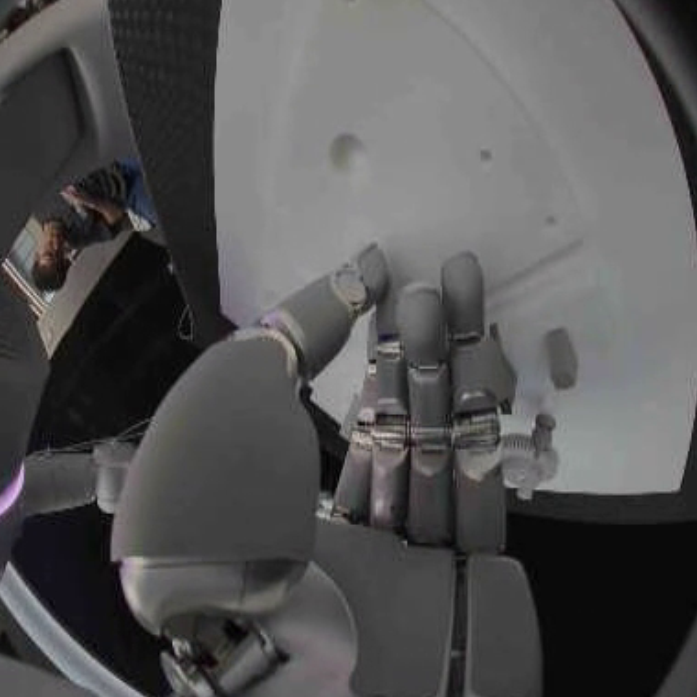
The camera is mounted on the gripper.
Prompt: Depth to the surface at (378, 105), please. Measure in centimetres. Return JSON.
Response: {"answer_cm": 7.5}

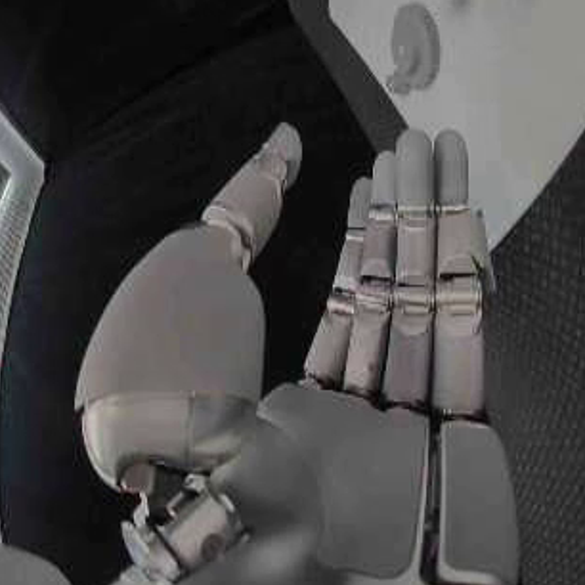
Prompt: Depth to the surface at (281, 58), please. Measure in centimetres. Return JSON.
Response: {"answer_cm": 100.3}

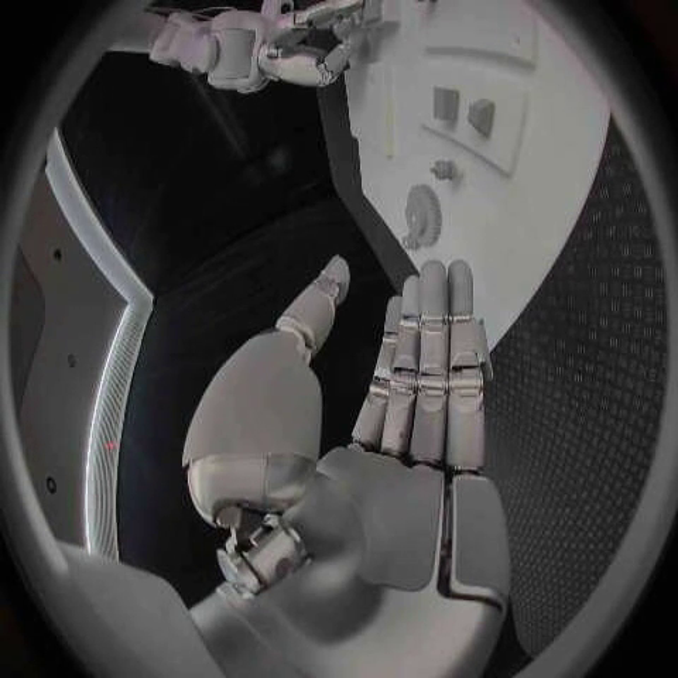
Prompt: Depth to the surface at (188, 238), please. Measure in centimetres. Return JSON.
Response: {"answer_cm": 98.6}

